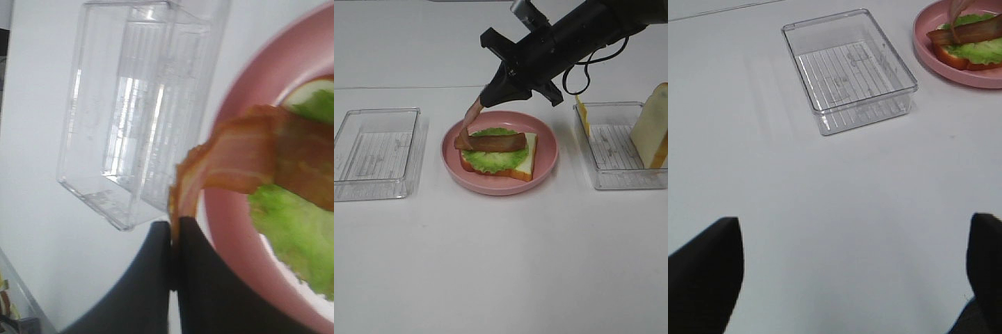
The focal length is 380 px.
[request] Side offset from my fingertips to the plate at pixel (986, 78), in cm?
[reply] right by 17.8 cm
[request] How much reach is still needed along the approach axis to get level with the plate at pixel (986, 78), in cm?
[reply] 39.0 cm
